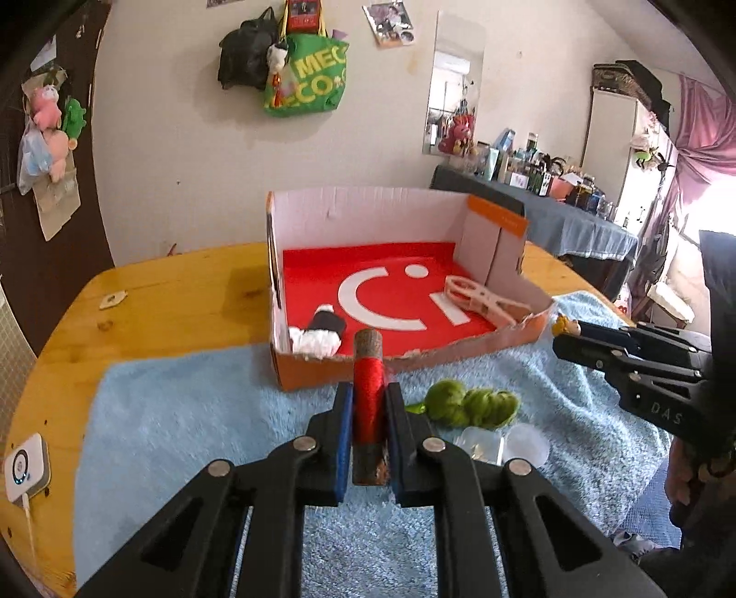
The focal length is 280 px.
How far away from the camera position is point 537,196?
108.9cm

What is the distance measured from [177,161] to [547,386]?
151.0cm

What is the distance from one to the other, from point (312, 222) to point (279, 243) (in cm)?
4.9

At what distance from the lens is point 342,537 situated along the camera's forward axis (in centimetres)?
13.0

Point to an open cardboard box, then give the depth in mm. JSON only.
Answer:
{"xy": [497, 341], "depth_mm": 231}

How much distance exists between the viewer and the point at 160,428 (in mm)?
164

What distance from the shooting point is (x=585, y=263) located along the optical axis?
1435 millimetres

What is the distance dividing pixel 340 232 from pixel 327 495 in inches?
13.24

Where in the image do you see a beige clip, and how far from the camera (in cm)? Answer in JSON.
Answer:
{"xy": [483, 301], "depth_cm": 29.3}

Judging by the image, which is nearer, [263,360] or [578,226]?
[263,360]

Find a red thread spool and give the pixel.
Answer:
[368, 396]

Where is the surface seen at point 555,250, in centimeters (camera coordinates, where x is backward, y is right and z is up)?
(-95.9, 77.2, 28.1)

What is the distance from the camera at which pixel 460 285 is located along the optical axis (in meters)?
0.332

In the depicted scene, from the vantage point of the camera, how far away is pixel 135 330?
0.252m

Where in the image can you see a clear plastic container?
(488, 444)

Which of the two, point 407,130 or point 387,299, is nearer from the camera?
point 387,299

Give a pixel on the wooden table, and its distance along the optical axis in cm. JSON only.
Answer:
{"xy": [184, 295], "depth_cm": 31.6}

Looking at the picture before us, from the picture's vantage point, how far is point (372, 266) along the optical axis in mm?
385

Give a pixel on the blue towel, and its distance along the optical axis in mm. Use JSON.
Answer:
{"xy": [184, 423], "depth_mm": 173}

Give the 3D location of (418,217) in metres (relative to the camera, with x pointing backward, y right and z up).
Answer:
(-0.376, 0.070, 0.141)

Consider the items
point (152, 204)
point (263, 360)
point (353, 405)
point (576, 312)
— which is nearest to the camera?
point (353, 405)

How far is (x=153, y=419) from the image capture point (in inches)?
6.63

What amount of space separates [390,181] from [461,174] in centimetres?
36.5
